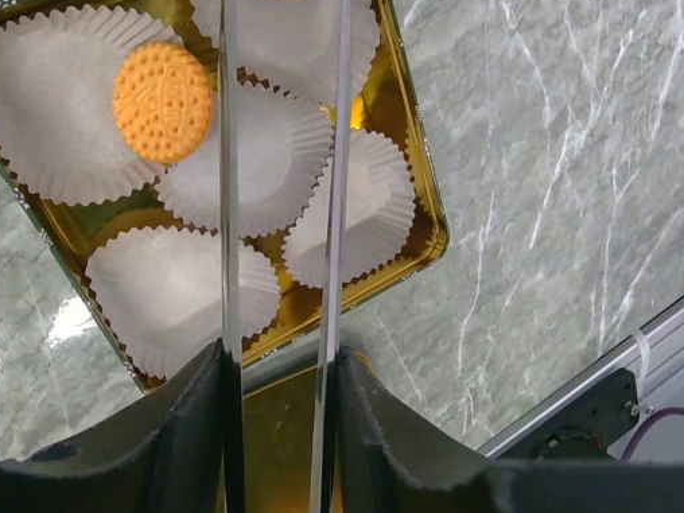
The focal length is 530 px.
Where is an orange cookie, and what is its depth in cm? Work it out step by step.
Pixel: (162, 97)
Opposite edges: (162, 42), (162, 162)
Apparent size = 162 - 42 = 120 px
Real size ~ 4.8 cm
Depth = focal length * real size / apparent size = 530 * 4.8 / 120 = 21.2 cm
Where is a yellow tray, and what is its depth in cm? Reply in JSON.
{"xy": [385, 109], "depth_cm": 25.7}
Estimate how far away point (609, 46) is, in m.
0.339
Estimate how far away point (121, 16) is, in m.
0.206
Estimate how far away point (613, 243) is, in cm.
40.3
